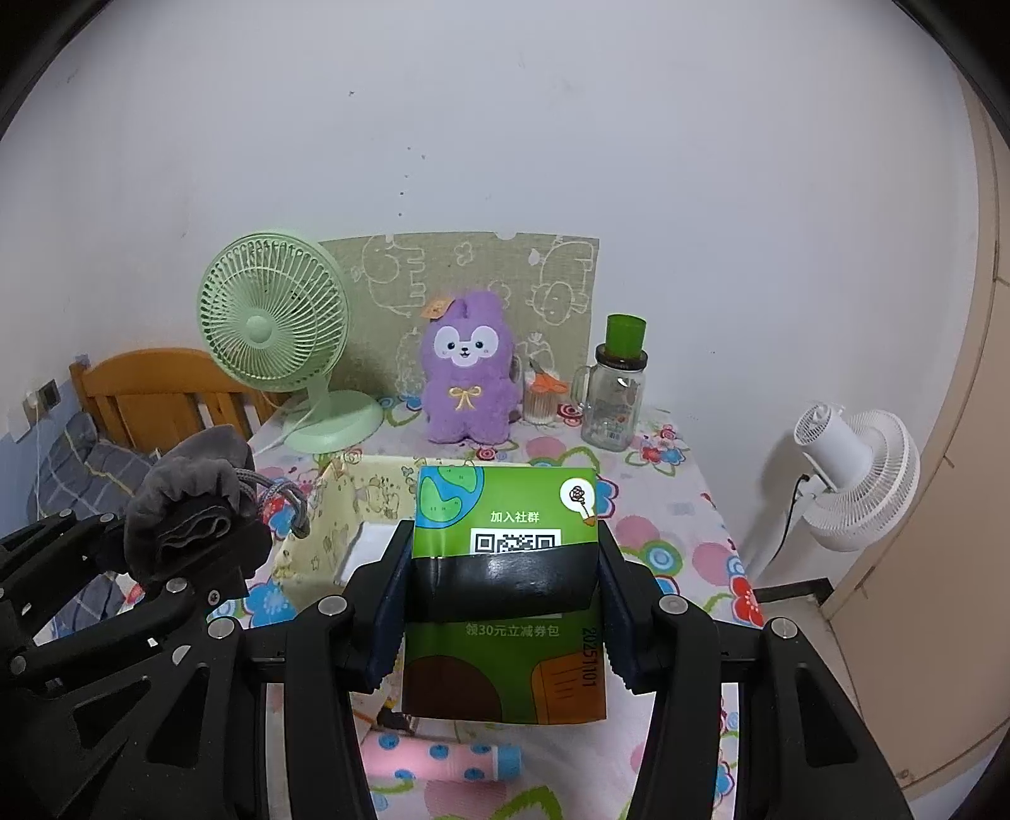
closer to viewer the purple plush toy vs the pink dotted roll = pink dotted roll
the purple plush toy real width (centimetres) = 12.6
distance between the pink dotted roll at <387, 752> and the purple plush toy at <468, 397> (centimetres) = 43.7
